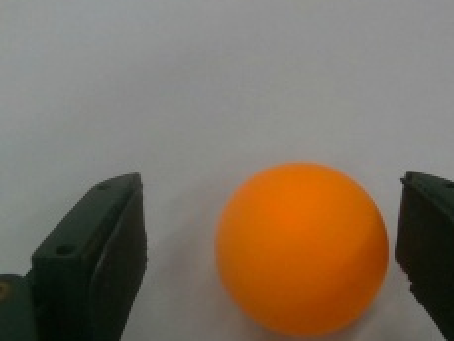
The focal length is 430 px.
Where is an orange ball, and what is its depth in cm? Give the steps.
Location: (302, 238)
Endpoints: (302, 163), (302, 336)
Apparent size = 336 − 163 = 173 px
True size ≈ 3.8 cm
Distance from the camera = focal length × true size / apparent size = 430 × 3.8 / 173 = 9.4 cm
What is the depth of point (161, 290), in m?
0.12
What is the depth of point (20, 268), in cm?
11.8
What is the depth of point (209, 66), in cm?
15.9
